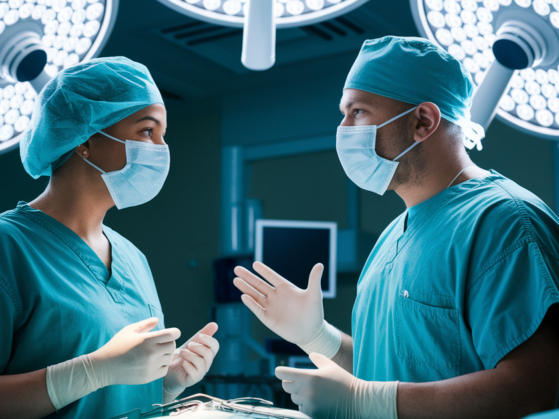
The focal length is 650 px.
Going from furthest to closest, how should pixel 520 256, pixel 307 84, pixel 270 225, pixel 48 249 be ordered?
pixel 307 84 > pixel 270 225 > pixel 48 249 > pixel 520 256

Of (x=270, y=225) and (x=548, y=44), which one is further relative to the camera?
(x=270, y=225)

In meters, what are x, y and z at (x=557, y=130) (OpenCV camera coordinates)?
(0.63, -0.18, 1.53)

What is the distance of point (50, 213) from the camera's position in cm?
146

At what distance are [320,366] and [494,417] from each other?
1.03ft

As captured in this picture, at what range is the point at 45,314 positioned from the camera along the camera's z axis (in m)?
1.26

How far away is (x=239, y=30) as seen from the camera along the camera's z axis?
444cm

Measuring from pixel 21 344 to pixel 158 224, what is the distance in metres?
4.82

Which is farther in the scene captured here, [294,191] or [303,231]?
[294,191]

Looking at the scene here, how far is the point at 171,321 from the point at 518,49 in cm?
485

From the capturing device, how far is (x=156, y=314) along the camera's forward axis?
1592 mm

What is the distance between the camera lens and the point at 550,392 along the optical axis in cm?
109

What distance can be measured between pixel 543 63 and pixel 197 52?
3.62 m

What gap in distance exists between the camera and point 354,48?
4.81 metres

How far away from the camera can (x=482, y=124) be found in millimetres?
1441

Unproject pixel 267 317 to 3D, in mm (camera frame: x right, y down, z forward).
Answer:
(-32, 278, 1657)

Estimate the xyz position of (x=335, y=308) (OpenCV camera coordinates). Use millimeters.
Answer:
(421, 749, 4888)

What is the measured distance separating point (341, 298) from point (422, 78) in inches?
139

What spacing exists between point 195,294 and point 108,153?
14.1ft

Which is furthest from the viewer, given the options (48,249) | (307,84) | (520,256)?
(307,84)

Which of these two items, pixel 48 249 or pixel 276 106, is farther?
pixel 276 106

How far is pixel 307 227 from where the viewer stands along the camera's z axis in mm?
4207

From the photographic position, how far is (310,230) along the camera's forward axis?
13.8ft
